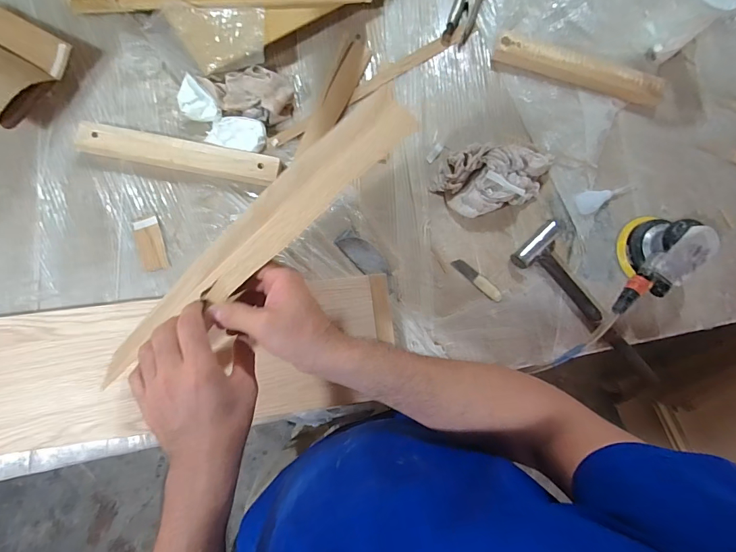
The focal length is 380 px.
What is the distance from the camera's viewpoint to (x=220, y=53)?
58.1 centimetres

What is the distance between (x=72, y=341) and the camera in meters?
0.524

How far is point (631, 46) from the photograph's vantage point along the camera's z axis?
0.712m

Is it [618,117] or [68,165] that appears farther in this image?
[618,117]

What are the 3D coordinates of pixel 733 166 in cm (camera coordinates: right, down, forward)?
(65.7, -19.7, 69.0)

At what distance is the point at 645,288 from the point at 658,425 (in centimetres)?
94.0

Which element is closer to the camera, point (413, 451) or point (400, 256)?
point (413, 451)

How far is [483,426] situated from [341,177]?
0.265m

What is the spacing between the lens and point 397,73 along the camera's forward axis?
2.150ft

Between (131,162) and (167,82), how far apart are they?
0.484ft

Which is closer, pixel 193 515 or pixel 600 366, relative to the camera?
pixel 193 515

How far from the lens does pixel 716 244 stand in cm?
54.2

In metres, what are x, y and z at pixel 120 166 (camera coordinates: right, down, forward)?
(-0.374, -0.166, 0.581)

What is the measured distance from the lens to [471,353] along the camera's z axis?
59.2 centimetres

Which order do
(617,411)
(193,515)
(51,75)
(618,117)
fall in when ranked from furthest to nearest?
1. (617,411)
2. (618,117)
3. (51,75)
4. (193,515)

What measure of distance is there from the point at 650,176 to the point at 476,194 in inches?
13.40

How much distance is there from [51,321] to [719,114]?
3.797 ft

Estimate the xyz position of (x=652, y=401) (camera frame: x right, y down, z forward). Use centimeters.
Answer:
(89.0, 39.2, 120.1)

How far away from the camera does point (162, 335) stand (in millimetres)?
352

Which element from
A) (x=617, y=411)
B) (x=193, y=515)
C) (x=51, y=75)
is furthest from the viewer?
(x=617, y=411)

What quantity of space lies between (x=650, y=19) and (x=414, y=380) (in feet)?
2.677

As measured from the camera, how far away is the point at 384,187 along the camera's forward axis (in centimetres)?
62.0

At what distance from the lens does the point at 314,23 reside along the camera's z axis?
0.644m
